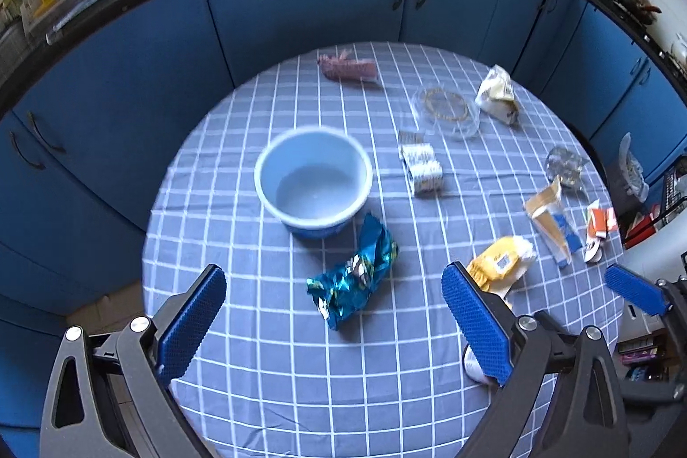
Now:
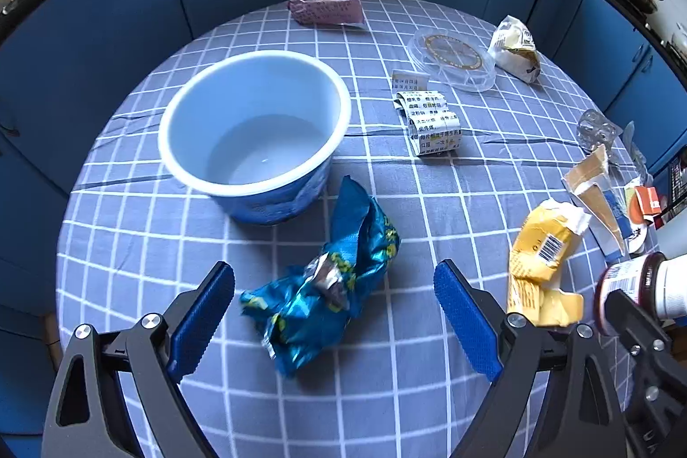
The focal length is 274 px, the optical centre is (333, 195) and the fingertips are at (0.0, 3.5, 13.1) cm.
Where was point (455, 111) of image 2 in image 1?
[442, 158]
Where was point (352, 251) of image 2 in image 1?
[372, 255]
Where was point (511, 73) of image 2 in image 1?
[494, 117]
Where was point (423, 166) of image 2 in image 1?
[416, 200]
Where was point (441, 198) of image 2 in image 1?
[427, 223]
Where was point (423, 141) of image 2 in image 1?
[417, 185]
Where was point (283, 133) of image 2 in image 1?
[326, 179]
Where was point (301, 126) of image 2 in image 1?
[338, 176]
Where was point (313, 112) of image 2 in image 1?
[347, 168]
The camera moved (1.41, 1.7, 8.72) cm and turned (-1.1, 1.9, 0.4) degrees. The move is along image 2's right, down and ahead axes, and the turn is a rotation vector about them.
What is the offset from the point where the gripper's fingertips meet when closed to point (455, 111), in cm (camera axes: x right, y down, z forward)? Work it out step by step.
Same point in image 1: (442, 158)
Lens distortion: too large to triangulate
Depth by eye: about 18.1 cm
Right of the camera: about 9.0 cm
Down from the camera: about -6.2 cm
From the fingertips = (right, down, depth) - fingertips = (9.0, -6.2, 18.1) - (0.0, 3.5, 13.1) = (9.0, -9.7, 5.0) cm
Between the fingers? no
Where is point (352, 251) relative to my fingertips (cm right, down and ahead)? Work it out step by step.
Same point in image 1: (372, 255)
Lens distortion: too large to triangulate
Depth by eye: about 10.2 cm
Right of the camera = (x - centre x) * depth / focal length = (352 - 333) * 10.2 / 274 = 0.7 cm
Down from the camera = (y - centre y) * depth / focal length = (251 - 195) * 10.2 / 274 = 2.1 cm
From the fingertips = (right, down, depth) - fingertips = (0.7, 2.1, 10.2) - (0.0, 3.5, 13.1) = (0.7, -1.4, -2.9) cm
Between the fingers? no
